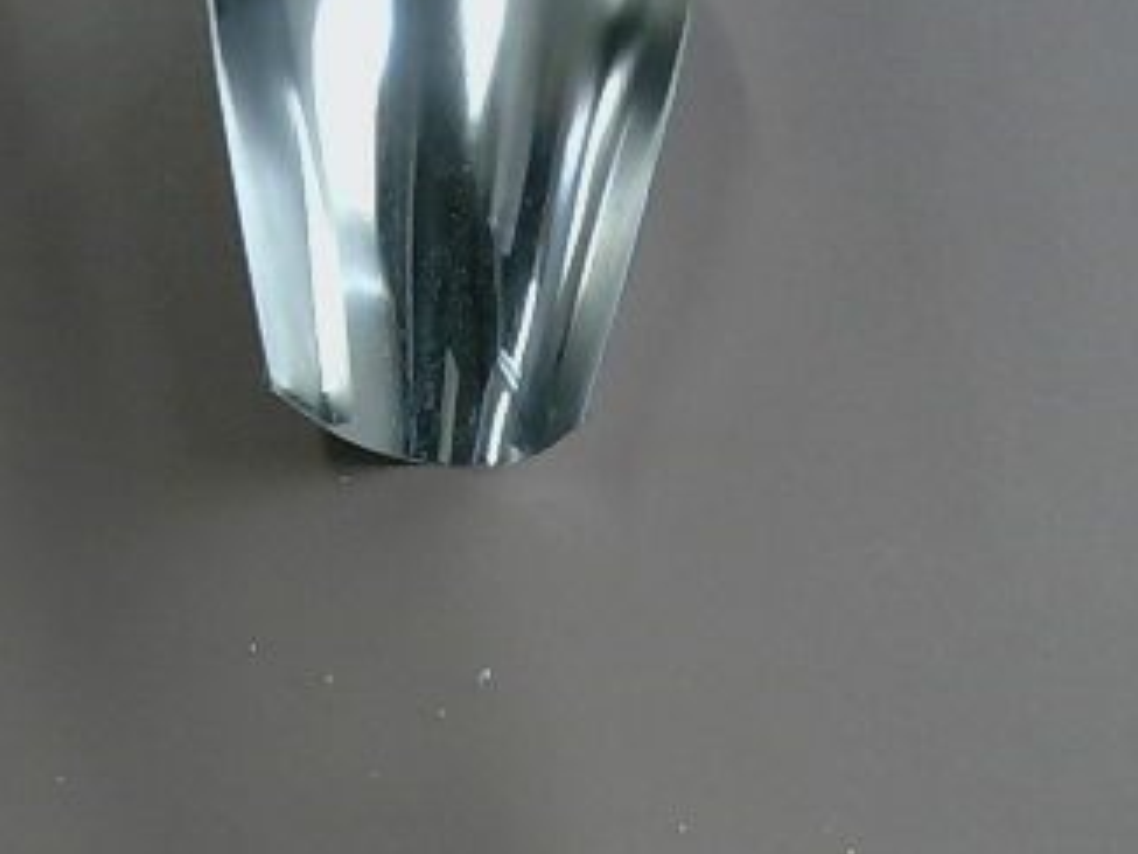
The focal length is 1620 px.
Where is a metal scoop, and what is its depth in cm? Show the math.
Location: (449, 89)
Opposite edges: (222, 105), (670, 105)
Span in pixels = 670 - 222 = 448 px
Physical span ≈ 8.9 cm
Distance = focal length * physical span / span in pixels = 1620 * 8.9 / 448 = 32.2 cm
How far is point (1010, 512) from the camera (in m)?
0.34
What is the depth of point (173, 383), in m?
0.36
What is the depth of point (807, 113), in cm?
34.3
